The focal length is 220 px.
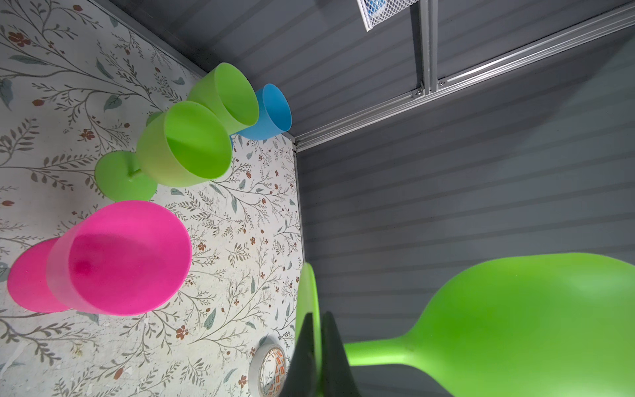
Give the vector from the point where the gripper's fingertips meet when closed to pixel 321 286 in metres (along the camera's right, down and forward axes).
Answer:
(0.012, 0.219, 0.639)

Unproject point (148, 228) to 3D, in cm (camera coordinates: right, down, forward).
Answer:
(-16.5, 2.7, 21.6)

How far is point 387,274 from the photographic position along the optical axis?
63.9 centimetres

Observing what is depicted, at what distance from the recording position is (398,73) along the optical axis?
0.593 m

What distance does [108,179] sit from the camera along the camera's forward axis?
300 millimetres

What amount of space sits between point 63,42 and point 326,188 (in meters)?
0.631

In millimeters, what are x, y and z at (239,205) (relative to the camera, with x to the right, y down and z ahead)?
(-176, 14, 502)

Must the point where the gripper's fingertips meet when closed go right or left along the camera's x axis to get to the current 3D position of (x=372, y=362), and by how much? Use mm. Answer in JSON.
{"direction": "right", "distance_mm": 26}

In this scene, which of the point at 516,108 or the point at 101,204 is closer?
the point at 101,204

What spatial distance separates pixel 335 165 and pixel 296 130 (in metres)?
0.184

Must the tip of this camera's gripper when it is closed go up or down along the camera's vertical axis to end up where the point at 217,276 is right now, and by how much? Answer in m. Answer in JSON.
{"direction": "down", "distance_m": 0.085}

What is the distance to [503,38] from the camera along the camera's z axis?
52.2cm

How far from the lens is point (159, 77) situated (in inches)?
15.49

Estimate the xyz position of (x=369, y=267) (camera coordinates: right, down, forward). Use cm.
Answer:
(15.3, 19.2, 66.7)

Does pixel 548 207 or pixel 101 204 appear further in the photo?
pixel 548 207

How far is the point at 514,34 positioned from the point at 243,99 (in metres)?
0.628

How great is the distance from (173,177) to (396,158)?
1.968 feet

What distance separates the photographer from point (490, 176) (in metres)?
0.561

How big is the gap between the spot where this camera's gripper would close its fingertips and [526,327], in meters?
0.079

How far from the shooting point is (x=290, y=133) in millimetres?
812

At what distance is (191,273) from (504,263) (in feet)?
1.365

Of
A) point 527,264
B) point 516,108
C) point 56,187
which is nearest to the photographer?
point 527,264

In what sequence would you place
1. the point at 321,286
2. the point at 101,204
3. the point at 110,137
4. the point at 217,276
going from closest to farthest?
the point at 101,204 → the point at 110,137 → the point at 217,276 → the point at 321,286

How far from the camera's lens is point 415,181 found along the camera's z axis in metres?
0.643

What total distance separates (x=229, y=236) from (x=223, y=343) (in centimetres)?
18.2

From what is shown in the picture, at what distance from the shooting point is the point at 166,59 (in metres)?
0.411
